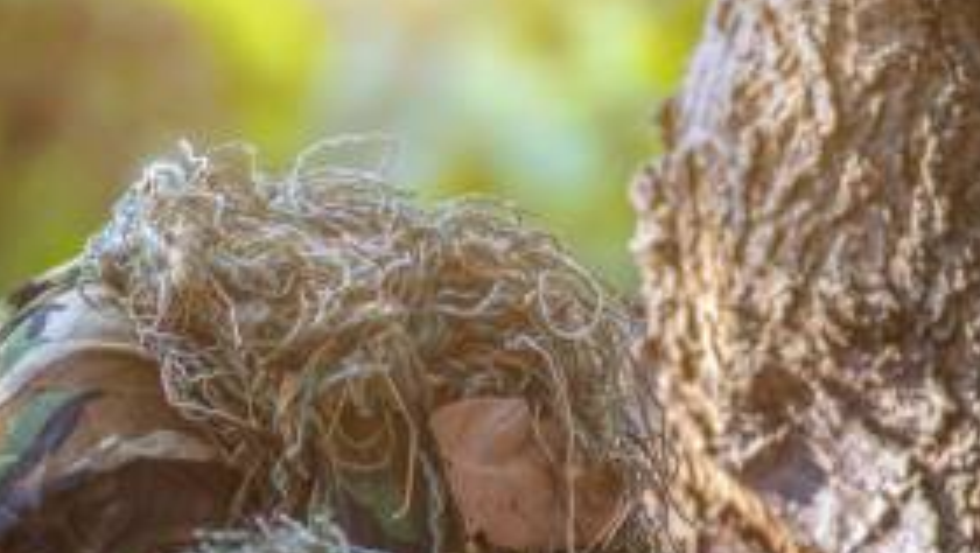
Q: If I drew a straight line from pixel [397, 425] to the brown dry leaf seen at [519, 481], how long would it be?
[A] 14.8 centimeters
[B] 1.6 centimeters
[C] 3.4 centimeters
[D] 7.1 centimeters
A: D
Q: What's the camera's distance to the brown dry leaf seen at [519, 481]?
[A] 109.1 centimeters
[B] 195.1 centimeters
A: B
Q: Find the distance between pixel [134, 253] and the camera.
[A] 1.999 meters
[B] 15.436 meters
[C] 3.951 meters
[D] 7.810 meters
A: A
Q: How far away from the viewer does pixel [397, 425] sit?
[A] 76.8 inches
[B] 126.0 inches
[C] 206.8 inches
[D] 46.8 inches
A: A
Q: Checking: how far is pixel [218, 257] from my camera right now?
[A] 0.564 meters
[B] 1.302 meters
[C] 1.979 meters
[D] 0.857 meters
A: C
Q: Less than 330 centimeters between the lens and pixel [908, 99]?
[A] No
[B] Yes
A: B
